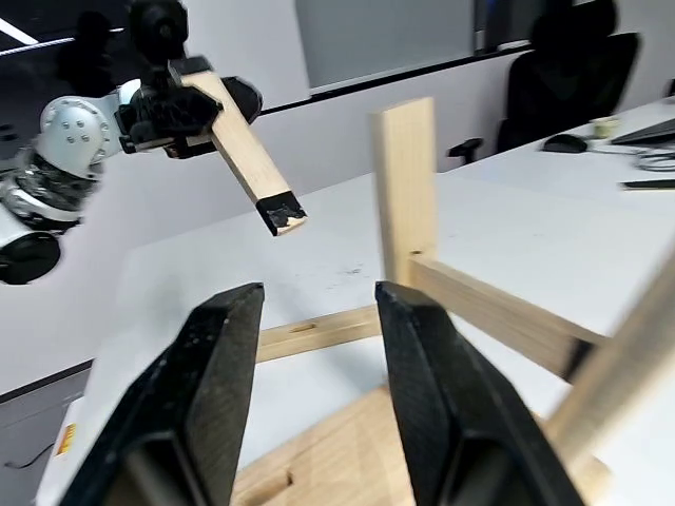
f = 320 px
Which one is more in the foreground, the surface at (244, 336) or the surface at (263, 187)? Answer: the surface at (244, 336)
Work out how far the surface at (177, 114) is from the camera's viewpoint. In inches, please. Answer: 9 inches
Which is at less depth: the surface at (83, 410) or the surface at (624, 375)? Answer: the surface at (624, 375)
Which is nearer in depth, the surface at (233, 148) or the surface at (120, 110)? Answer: the surface at (233, 148)
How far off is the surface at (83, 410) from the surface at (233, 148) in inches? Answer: 14 inches
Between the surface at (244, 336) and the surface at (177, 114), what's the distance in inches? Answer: 8 inches
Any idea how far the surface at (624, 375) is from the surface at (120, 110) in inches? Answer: 14 inches
